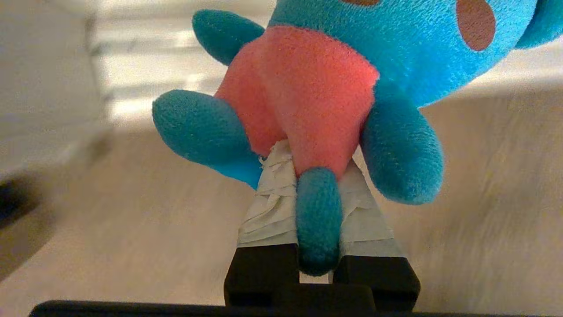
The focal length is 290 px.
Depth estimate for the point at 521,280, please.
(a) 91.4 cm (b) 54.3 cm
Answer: (b)
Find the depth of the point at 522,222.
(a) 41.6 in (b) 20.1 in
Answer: (b)
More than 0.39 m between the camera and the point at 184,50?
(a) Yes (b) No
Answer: (b)
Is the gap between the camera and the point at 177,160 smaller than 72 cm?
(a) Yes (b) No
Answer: (a)
